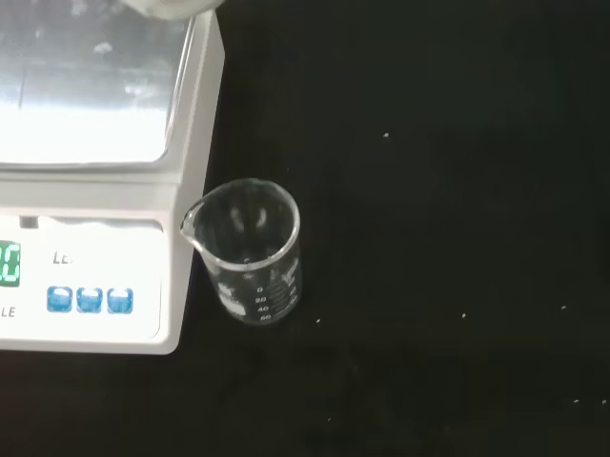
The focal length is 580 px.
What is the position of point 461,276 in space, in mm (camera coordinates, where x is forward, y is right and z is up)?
(347, 92, -28)

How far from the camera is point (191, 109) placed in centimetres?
34.6

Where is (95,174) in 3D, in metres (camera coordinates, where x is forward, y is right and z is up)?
(0.317, -0.115, 0.030)

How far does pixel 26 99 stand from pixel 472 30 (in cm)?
32.1

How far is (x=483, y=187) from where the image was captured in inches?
14.93

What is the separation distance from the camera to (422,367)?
0.319 m

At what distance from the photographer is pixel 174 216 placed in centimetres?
31.5

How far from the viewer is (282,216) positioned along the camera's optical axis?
0.300 m

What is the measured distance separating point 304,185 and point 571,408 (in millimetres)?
201

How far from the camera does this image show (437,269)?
1.146 ft

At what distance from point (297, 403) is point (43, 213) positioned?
16.9 cm

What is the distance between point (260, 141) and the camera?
40.1cm

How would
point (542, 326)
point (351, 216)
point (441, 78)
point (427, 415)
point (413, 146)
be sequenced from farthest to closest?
point (441, 78) → point (413, 146) → point (351, 216) → point (542, 326) → point (427, 415)

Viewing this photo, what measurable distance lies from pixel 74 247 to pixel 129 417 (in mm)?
95

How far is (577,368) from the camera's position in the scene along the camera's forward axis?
1.043 feet

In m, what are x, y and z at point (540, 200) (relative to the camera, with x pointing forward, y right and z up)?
(0.373, 0.148, 0.019)

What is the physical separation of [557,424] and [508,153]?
0.176 meters

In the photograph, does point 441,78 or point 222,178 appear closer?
point 222,178

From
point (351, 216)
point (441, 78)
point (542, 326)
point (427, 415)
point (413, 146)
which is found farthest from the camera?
point (441, 78)

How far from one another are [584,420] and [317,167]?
0.702 ft

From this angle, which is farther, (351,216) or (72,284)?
(351,216)

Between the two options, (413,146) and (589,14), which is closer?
(413,146)

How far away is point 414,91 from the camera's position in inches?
16.63
